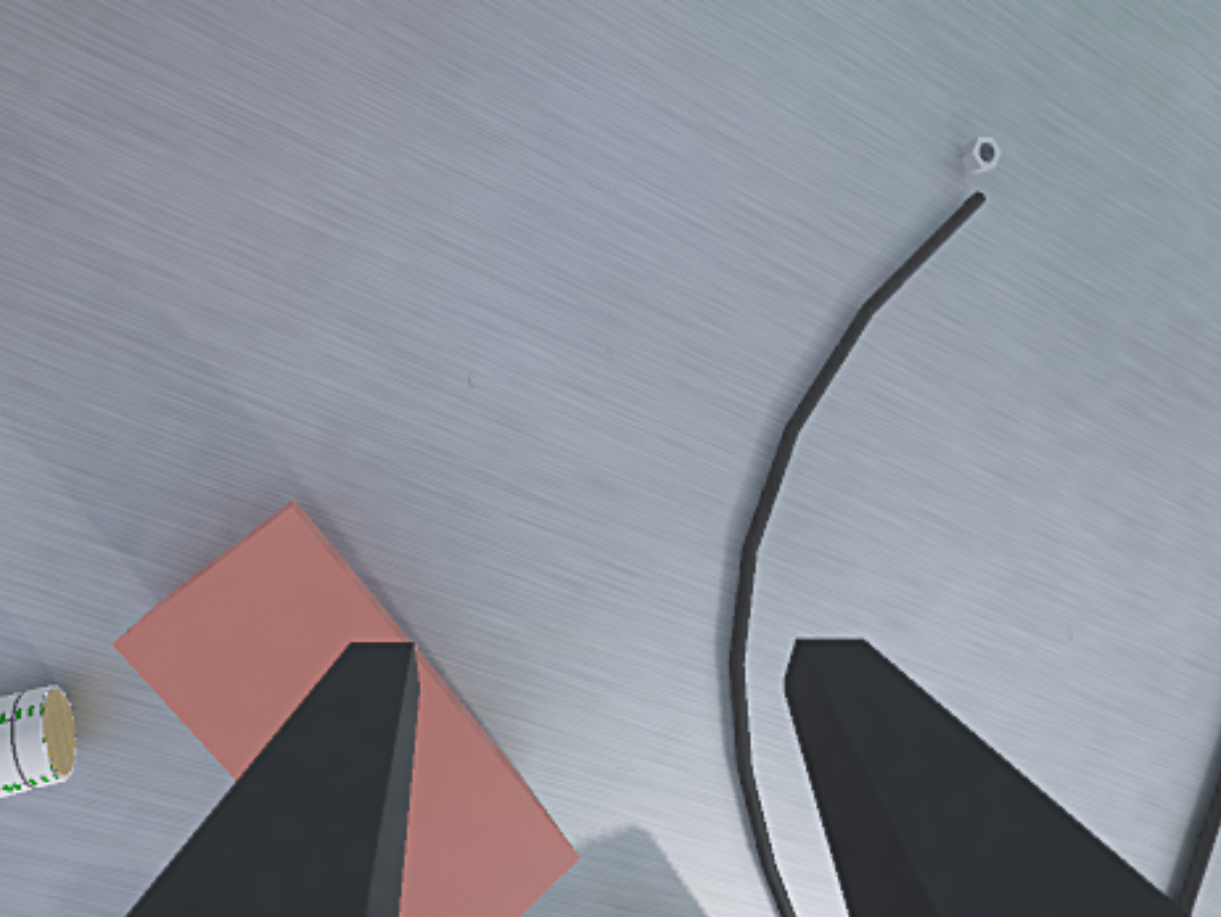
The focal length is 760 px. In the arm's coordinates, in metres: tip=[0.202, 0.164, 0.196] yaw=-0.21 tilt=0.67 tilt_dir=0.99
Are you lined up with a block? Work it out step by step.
Block: at (270, 656)
Where the gripper would land, going straight down: (439, 558)
Gap right in the picture ≈ -0.041 m
Gap up in the picture ≈ -0.013 m
Picture right, in the arm's axes = (cos(yaw), sin(yaw)) = (cos(-0.21), sin(-0.21)) = (0.978, -0.208)
Picture up, in the arm's axes = (-sin(yaw), cos(yaw)) = (0.208, 0.978)
Move = gap right × picture right + gap up × picture up = -0.041 × (0.978, -0.208) + (-0.013) × (0.208, 0.978) = (-0.043, -0.004) m
New position = tip + move = (0.202, 0.164) + (-0.043, -0.004) = (0.159, 0.160) m
Distance to move = √((-0.043)² + (-0.004)²) = 0.043 m
Lined up (within 0.02 m)? 0.043 ≥ 0.02, so no
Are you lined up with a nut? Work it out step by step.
Nut: at (981, 154)
Where the gripper would land, going straight down: (439, 558)
Gap right in the picture ≈ 0.180 m
Gap up in the picture ≈ 0.122 m
Picture right, in the arm's axes = (cos(yaw), sin(yaw)) = (cos(-0.21), sin(-0.21)) = (0.978, -0.208)
Picture up, in the arm's axes = (-sin(yaw), cos(yaw)) = (0.208, 0.978)
Move = gap right × picture right + gap up × picture up = 0.180 × (0.978, -0.208) + 0.122 × (0.208, 0.978) = (0.201, 0.082) m
New position = tip + move = (0.202, 0.164) + (0.201, 0.082) = (0.403, 0.246) m
Distance to move = √(0.201² + 0.082²) = 0.217 m
Lined up (within 0.02 m)? 0.217 ≥ 0.02, so no
